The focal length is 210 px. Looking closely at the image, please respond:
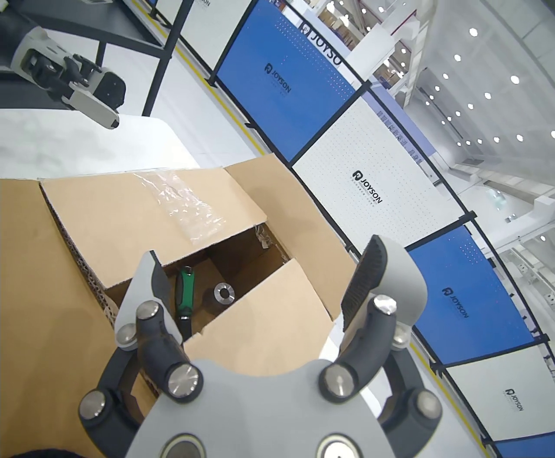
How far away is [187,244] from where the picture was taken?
23.1cm

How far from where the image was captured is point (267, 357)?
0.217m

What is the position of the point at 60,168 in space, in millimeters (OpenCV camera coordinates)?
(-364, -110, 343)

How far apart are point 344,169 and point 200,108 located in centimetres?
160.1

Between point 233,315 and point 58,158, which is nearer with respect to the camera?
point 233,315

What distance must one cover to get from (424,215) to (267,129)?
75.67 inches

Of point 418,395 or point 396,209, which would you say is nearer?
point 418,395

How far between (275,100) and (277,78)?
8.77 inches

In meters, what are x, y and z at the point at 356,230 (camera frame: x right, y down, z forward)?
(0.974, 0.019, 2.372)

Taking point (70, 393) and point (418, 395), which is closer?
point (418, 395)

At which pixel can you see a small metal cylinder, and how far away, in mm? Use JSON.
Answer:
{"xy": [225, 292], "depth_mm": 354}

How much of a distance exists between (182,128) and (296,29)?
5.023ft

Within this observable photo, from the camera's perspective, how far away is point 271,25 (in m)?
2.003

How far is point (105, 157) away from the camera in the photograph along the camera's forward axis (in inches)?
16.08

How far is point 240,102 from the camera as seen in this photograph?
98.24 inches

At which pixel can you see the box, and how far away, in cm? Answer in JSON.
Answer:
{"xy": [130, 208], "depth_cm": 21.4}

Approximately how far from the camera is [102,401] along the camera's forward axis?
6.1 cm

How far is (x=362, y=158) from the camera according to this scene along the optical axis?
2.078 meters

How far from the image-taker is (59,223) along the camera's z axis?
173 millimetres
